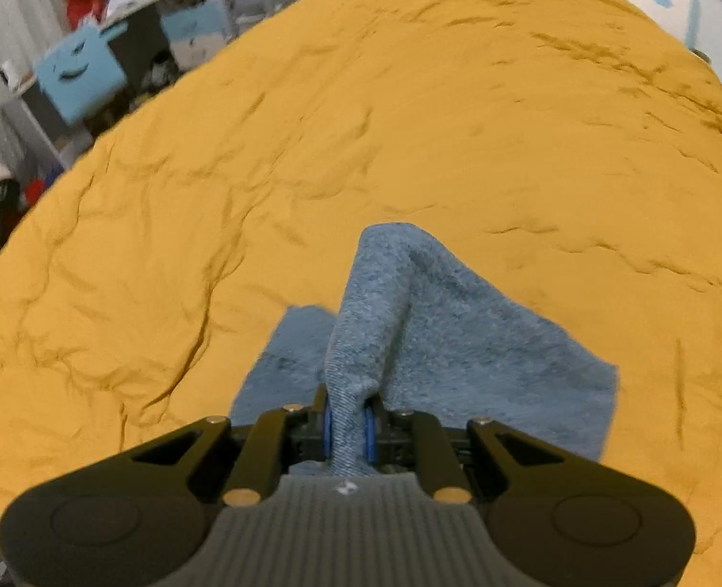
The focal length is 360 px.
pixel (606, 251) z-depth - 37 cm
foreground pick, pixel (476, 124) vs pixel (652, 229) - pixel (652, 229)
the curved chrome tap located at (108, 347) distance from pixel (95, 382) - not in the image
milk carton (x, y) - not in frame
